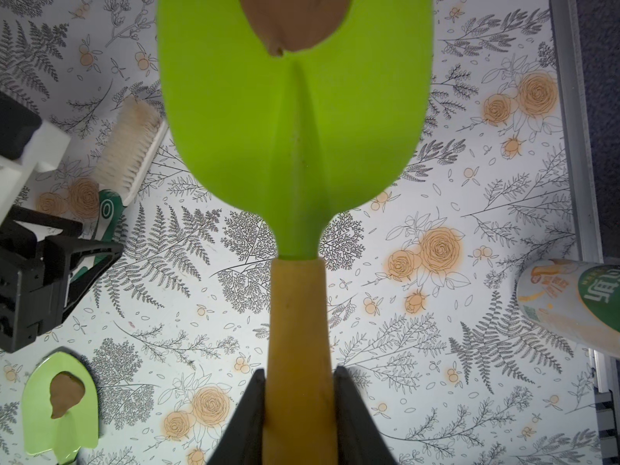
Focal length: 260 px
more distant of the spot at (349, 431) / the spot at (12, 422)	the spot at (12, 422)
distance camera to the spot at (590, 162)	11.3 inches
camera range to the spot at (60, 111)	10.0 inches
